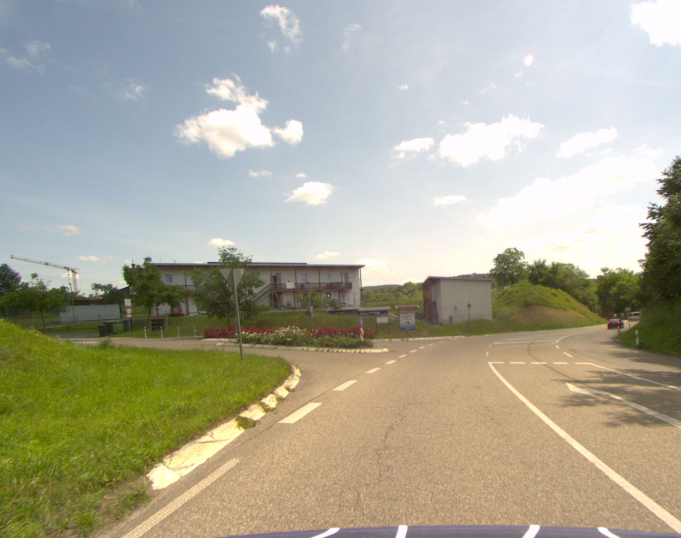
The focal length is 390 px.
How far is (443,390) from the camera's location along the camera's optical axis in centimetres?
869

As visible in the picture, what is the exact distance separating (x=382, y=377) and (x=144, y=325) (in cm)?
3889

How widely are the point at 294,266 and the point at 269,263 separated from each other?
359 centimetres

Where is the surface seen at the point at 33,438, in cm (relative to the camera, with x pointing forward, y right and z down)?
(559, -398, 229)

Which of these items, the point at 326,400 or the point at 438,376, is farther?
the point at 438,376

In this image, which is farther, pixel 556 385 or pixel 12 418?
pixel 556 385

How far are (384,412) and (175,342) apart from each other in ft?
89.2

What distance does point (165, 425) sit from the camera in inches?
219

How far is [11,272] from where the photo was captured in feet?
269

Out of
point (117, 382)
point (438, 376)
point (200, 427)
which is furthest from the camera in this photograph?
point (438, 376)

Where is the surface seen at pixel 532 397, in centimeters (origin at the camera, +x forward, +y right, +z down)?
(745, 410, 269)

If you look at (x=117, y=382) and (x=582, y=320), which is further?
(x=582, y=320)

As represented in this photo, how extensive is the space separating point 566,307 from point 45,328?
75701 millimetres

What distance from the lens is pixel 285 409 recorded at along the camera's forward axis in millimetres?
7539

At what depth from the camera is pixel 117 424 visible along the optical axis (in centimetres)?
636

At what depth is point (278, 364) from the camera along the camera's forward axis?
13689mm

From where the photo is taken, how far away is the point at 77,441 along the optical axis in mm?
5132

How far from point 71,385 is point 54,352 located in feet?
11.2

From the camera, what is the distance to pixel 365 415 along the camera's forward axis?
269 inches

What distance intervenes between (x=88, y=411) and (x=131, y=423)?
6.18 feet

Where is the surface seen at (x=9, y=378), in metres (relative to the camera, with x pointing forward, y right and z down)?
(7.82, -5.81, 2.04)

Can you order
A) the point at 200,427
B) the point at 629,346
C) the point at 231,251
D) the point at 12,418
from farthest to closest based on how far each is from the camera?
the point at 231,251, the point at 629,346, the point at 12,418, the point at 200,427

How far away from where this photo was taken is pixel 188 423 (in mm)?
5741
